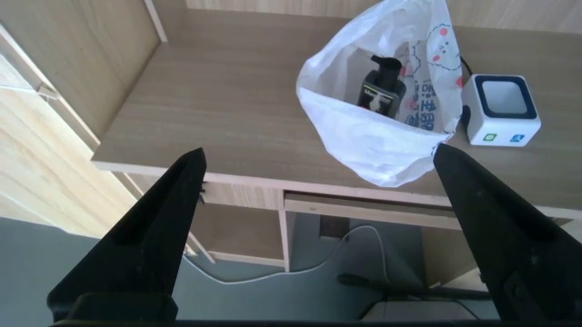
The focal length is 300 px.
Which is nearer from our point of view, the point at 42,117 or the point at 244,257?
the point at 42,117

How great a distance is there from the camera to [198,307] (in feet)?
3.372

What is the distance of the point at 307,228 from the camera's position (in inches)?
45.90

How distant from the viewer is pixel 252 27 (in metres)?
0.696

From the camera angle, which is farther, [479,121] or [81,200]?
[81,200]

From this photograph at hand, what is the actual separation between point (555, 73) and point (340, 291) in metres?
0.839

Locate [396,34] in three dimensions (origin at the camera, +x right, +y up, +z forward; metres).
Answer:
(0.205, 0.255, 0.563)

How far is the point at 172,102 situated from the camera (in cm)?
56.3

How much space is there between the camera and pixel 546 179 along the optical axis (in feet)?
1.571

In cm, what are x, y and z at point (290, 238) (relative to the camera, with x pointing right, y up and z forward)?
(1.0, -19.5, 87.3)

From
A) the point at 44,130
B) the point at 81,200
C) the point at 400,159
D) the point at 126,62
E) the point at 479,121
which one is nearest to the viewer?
the point at 400,159

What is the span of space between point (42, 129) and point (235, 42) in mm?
399

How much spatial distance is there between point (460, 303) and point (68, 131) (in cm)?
120.5

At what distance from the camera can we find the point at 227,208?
3.477 feet

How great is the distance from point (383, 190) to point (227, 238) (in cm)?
68.5

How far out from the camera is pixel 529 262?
0.247ft

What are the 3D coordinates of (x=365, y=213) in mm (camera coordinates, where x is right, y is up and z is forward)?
(147, -82, 570)

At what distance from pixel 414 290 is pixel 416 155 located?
0.801 metres

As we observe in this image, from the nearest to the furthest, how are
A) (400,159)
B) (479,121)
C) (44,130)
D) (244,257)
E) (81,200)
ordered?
1. (400,159)
2. (479,121)
3. (44,130)
4. (81,200)
5. (244,257)

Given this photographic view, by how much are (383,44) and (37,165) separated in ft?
2.481

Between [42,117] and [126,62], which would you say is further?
[126,62]

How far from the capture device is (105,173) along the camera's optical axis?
0.617 m

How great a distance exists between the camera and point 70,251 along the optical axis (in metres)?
1.168
